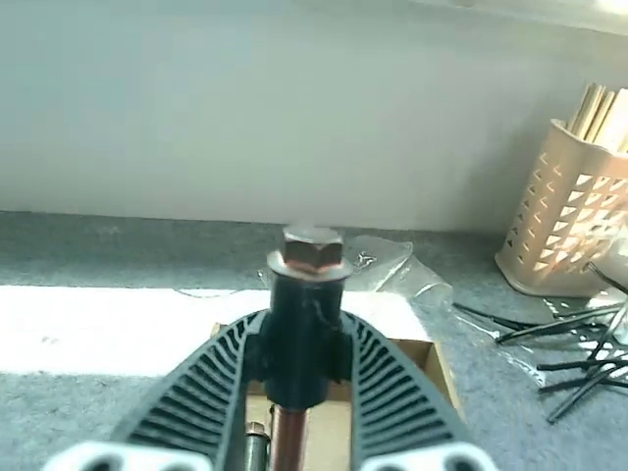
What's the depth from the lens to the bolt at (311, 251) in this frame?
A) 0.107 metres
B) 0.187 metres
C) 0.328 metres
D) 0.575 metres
A) 0.107 metres

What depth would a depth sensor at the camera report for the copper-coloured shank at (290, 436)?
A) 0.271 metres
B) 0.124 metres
B) 0.124 metres

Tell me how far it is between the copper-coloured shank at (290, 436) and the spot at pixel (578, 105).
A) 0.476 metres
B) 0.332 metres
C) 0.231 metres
A) 0.476 metres

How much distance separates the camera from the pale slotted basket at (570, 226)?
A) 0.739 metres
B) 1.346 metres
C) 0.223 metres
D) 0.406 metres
D) 0.406 metres

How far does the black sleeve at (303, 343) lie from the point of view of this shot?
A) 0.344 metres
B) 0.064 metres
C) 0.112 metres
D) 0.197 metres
C) 0.112 metres

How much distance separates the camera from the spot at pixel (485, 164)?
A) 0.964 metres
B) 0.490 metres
B) 0.490 metres

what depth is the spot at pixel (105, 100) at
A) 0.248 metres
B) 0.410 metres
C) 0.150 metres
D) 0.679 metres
B) 0.410 metres

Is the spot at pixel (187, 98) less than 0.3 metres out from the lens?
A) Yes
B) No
B) No

